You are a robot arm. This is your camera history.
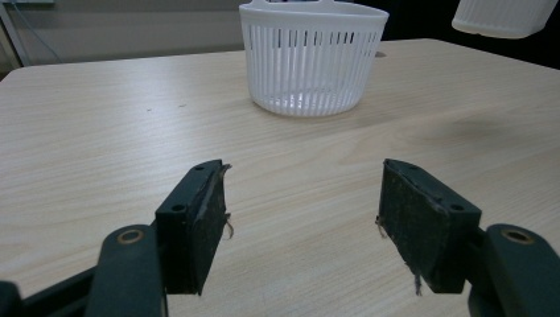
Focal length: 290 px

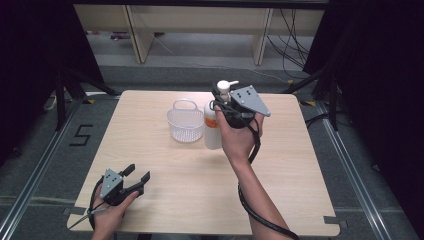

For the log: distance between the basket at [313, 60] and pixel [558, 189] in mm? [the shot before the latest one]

It's about 212 mm.

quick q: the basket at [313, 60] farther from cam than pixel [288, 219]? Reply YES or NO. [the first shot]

YES

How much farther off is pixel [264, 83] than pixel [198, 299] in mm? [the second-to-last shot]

Just about 158 mm.

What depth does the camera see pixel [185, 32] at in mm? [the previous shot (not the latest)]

Maybe 1422 mm.

